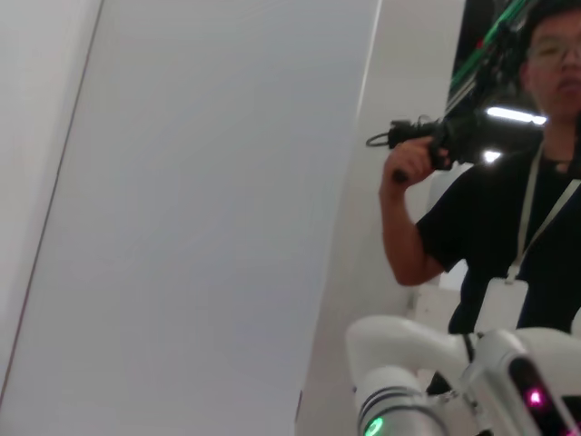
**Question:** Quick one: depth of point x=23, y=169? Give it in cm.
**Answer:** 71.0 cm

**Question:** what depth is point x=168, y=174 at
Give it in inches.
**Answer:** 30.4 in

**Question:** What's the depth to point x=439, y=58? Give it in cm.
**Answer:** 128.5 cm

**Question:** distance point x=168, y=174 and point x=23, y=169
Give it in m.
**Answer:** 0.181 m

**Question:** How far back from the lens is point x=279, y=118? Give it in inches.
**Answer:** 30.3 in

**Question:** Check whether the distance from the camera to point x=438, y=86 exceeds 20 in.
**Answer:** Yes

